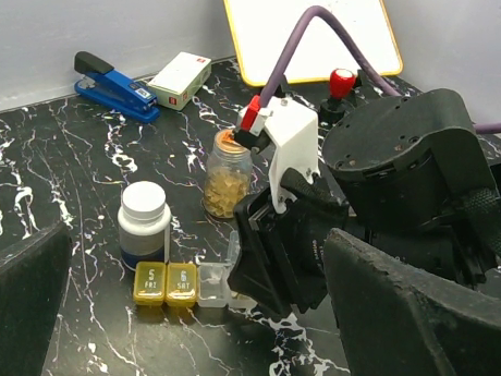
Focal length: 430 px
The left/right gap between the gripper fingers and the bottle at (144, 214) measures 1.9 inches to the left.
Ignoring sideways offset, the bottle at (144, 214) is ahead of the fingertips along the gripper's pointing direction by 5.5 inches.
